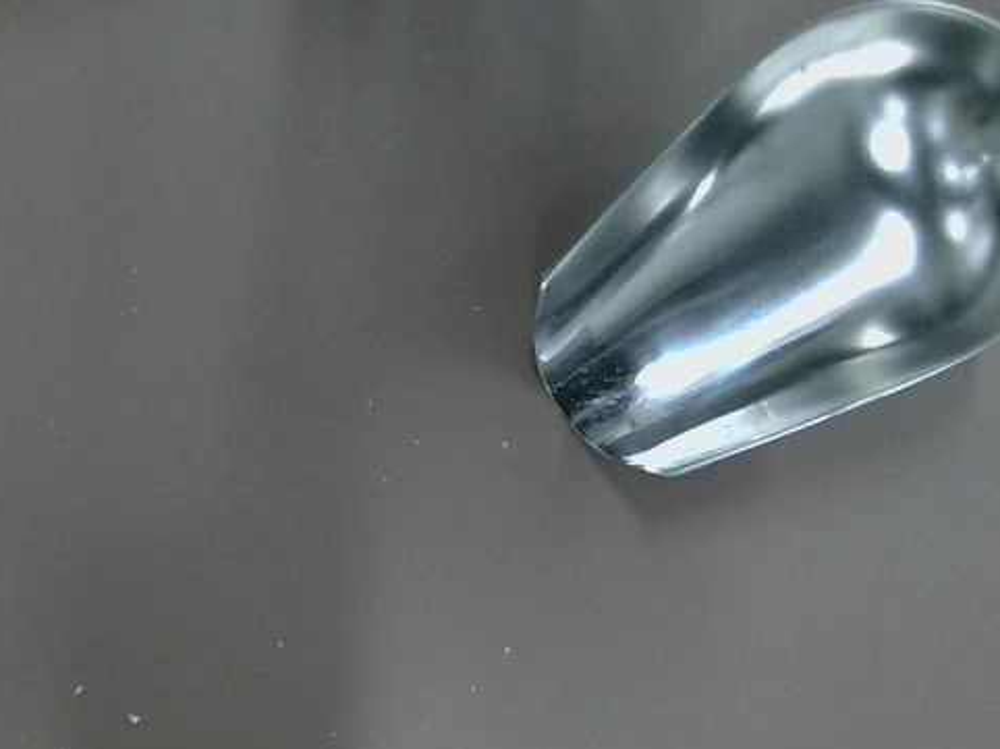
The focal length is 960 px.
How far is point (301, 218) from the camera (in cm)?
29.5
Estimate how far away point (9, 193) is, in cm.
29.5
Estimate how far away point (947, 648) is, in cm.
29.9
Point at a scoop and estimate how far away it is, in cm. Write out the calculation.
Pixel: (859, 218)
Opposite edges: (748, 75), (904, 386)
Size in pixels = √((904 - 748)² + (386 - 75)²) = 348 px
Actual size ≈ 10.0 cm
Distance = focal length × actual size / size in pixels = 960 × 10.0 / 348 = 27.6 cm
